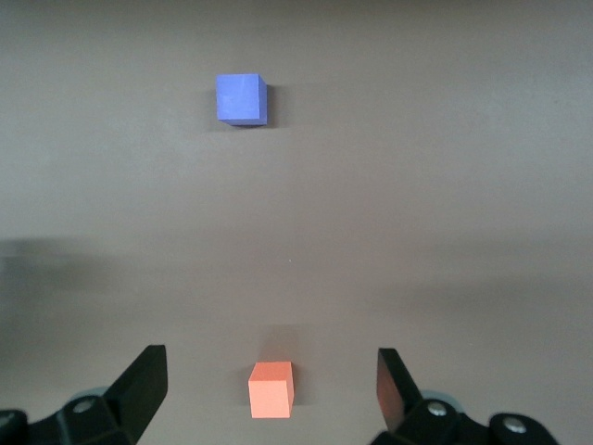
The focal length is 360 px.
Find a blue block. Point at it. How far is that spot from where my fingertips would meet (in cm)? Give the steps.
Where the fingertips would meet: at (275, 354), depth: about 16.4 cm
Blue block: at (242, 93), depth: about 48.9 cm
Ahead = object depth - fingertip depth = 48.9 - 16.4 = 32.5 cm
Right of the fingertips: about -6.6 cm
Down from the fingertips: about -23.8 cm
Distance = sqrt(ahead^2 + right^2 + down^2) = sqrt(32.5^2 + (-6.6)^2 + (-23.8)^2) = 40.8 cm
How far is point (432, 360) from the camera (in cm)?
58.1
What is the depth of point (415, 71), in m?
0.52
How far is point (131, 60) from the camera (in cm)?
55.2
